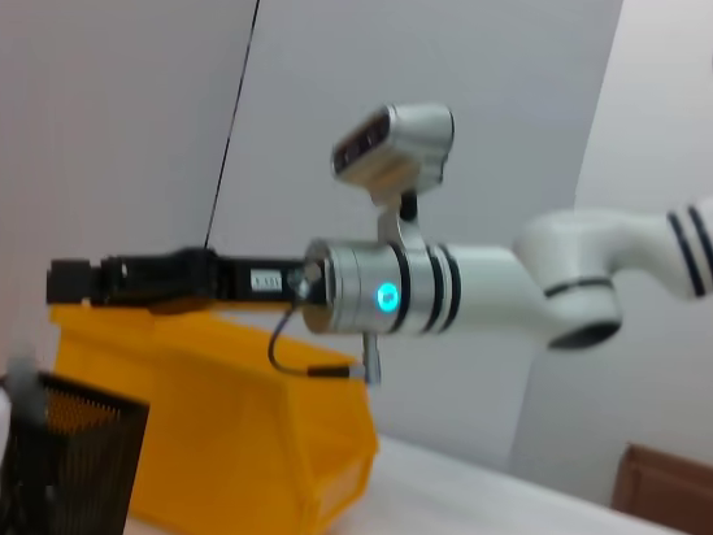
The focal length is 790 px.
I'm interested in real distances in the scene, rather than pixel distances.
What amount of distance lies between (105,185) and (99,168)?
0.02m

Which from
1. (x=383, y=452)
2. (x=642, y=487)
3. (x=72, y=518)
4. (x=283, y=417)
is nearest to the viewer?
(x=72, y=518)

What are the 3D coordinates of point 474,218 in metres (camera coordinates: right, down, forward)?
(0.130, -0.054, 0.876)

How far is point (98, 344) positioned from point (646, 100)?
90.38 inches

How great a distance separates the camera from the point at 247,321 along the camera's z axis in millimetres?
954

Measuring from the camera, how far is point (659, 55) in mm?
2455

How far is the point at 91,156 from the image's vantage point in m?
0.70

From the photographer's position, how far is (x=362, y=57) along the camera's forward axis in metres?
0.90

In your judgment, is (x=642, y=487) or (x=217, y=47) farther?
(x=642, y=487)

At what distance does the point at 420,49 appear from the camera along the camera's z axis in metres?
0.88

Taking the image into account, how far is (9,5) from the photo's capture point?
575mm

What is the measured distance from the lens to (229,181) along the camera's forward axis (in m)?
0.95

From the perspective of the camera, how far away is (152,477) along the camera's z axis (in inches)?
20.85

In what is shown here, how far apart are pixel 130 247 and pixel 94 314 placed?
0.803 feet

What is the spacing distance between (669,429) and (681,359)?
231mm

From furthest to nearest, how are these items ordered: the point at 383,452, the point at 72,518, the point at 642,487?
the point at 642,487
the point at 383,452
the point at 72,518

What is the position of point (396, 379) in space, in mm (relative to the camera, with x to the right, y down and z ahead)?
(46, 128, 905)

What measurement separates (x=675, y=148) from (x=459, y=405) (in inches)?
74.15

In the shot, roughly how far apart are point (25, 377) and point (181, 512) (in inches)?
6.24

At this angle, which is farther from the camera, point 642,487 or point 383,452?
point 642,487

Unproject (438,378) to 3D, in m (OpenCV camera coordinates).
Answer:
(0.092, 0.125, 0.893)

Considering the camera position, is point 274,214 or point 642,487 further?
point 642,487

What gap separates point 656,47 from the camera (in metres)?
2.43
